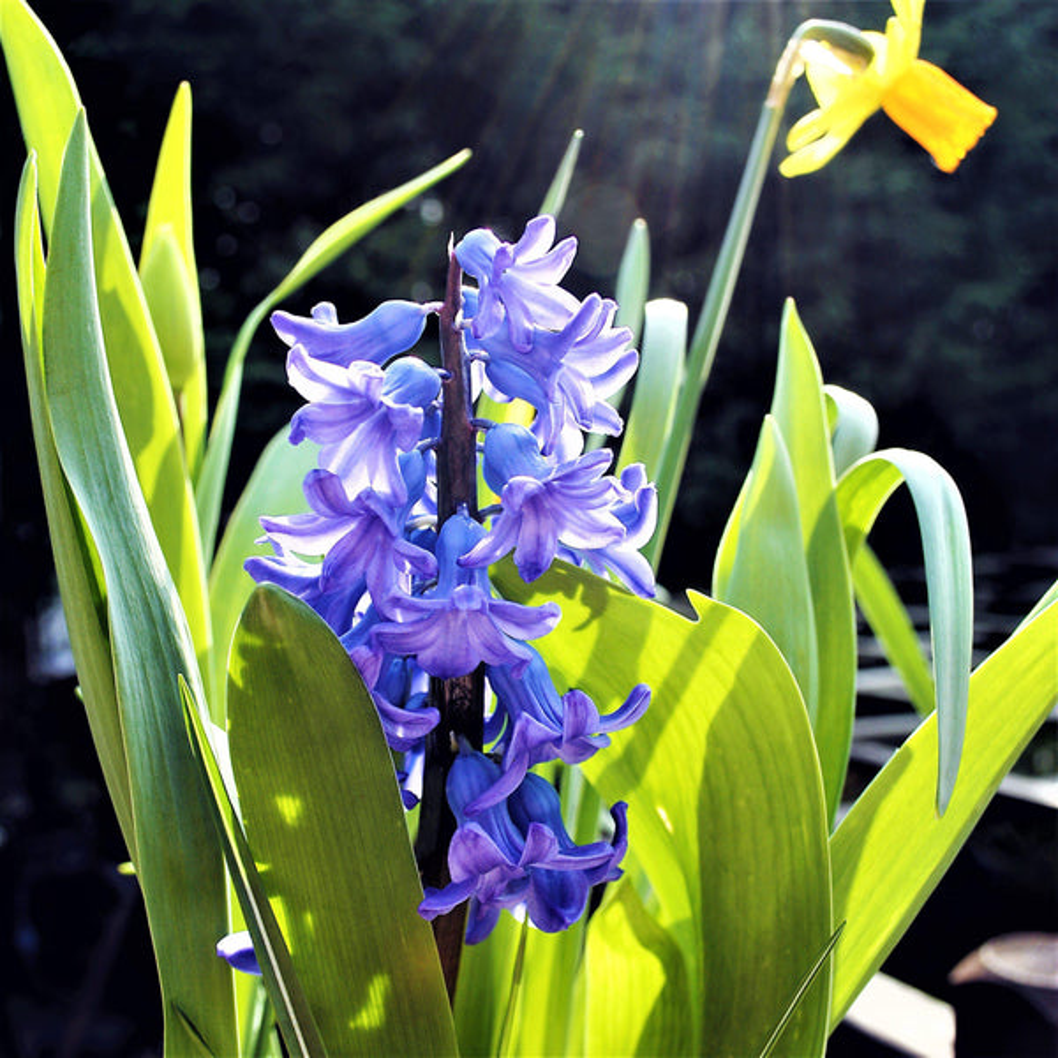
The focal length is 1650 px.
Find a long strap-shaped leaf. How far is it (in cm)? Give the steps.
Position in the image: (136, 633)
Edge pixels: (80, 119), (214, 1050)
Size in pixels = sqrt((214 - 80)^2 + (1050 - 119)^2) = 941 px
Actual size ≈ 16.0 cm
Distance from the camera = focal length * actual size / size in pixels = 1650 * 16.0 / 941 = 28.1 cm
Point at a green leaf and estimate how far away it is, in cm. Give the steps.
Position in the image: (67, 526)
Edge pixels: (30, 156), (131, 854)
Size in pixels = sqrt((131 - 30)^2 + (854 - 156)^2) = 705 px
Actual size ≈ 12.9 cm
Distance from the camera = focal length * actual size / size in pixels = 1650 * 12.9 / 705 = 30.2 cm
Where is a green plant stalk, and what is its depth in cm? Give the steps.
Position in the image: (734, 263)
Edge pixels: (649, 559), (813, 20)
Size in pixels = sqrt((813 - 649)^2 + (559 - 20)^2) = 563 px
Actual size ≈ 13.4 cm
Distance from the camera = focal length * actual size / size in pixels = 1650 * 13.4 / 563 = 39.3 cm
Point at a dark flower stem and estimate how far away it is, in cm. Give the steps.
Position in the image: (457, 688)
Edge pixels: (452, 254), (452, 995)
Size in pixels = 995 - 254 = 741 px
Actual size ≈ 12.6 cm
Distance from the camera = focal length * actual size / size in pixels = 1650 * 12.6 / 741 = 28.1 cm
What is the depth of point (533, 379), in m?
0.283
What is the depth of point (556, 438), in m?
0.286
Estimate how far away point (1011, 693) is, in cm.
30.8
